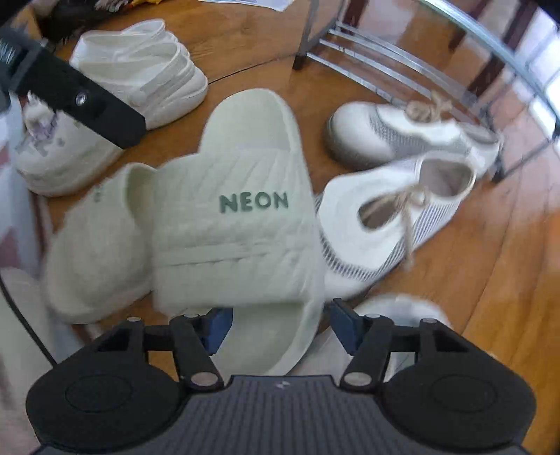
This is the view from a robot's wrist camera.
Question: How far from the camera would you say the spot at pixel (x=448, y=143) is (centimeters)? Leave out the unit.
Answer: 26.4

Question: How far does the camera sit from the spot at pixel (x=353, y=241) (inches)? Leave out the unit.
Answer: 8.6

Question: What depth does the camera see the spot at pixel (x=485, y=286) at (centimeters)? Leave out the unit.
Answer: 29.9

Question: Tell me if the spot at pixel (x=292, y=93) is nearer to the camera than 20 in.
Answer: Yes.

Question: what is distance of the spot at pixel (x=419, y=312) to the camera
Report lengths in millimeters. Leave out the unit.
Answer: 188

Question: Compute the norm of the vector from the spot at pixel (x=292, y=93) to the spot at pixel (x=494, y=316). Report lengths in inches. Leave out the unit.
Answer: 18.4

